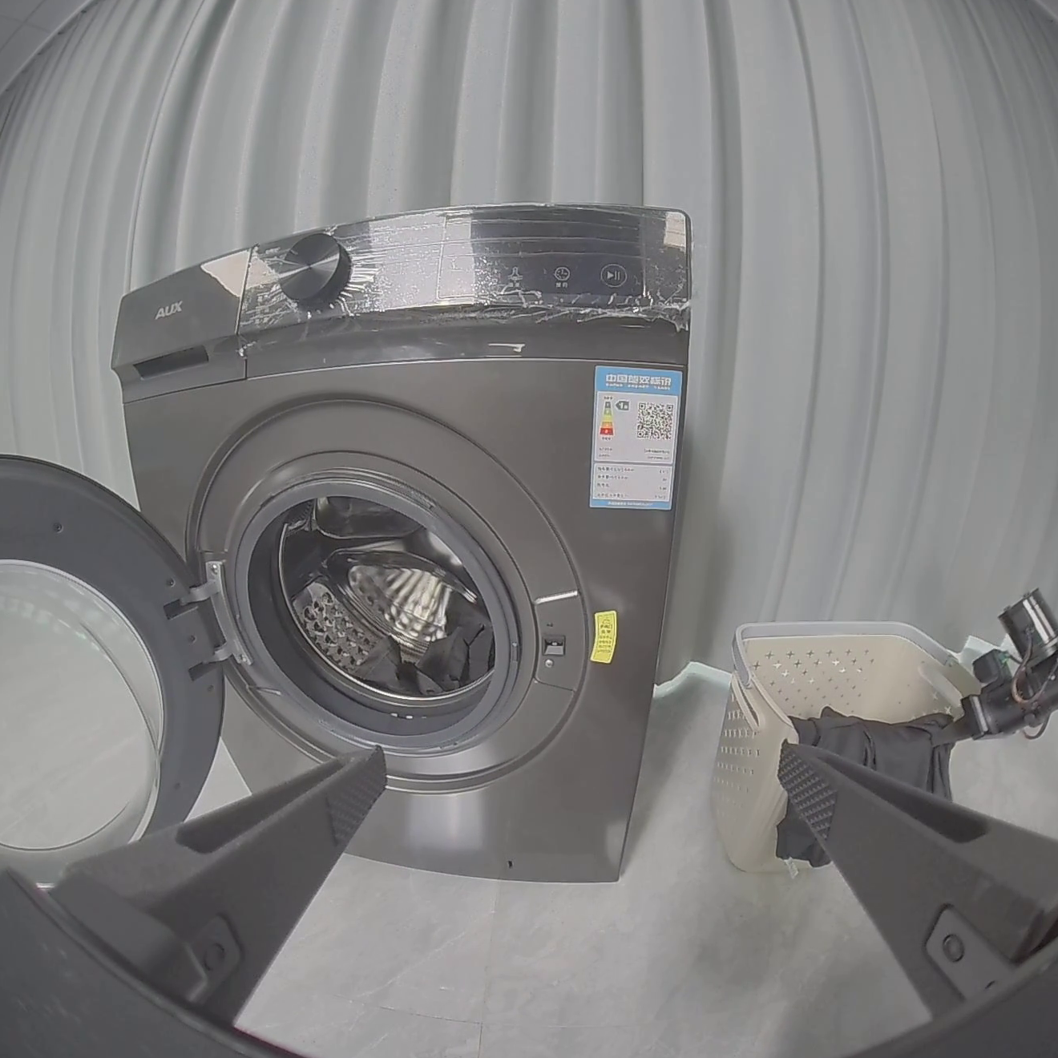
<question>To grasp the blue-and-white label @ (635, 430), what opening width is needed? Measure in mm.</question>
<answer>67 millimeters.</answer>
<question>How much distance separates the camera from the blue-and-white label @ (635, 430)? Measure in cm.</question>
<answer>31.3 centimeters.</answer>
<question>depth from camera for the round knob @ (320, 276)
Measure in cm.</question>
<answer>25.7 centimeters.</answer>
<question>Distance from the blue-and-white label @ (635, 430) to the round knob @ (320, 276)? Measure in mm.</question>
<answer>276 millimeters.</answer>
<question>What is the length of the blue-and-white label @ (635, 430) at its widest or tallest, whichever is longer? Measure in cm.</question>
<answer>11.0 centimeters.</answer>
